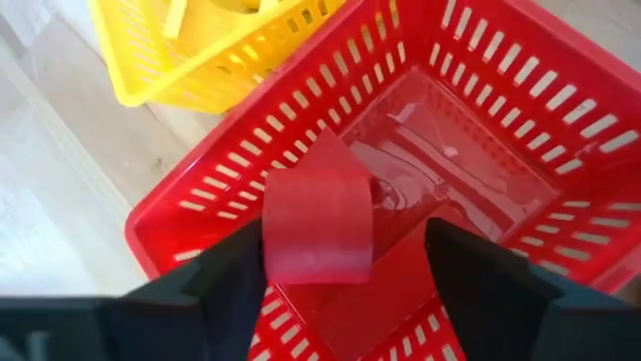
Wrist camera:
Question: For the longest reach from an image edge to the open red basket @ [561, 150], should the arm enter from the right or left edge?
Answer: left

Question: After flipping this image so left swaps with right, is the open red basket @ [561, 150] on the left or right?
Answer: left

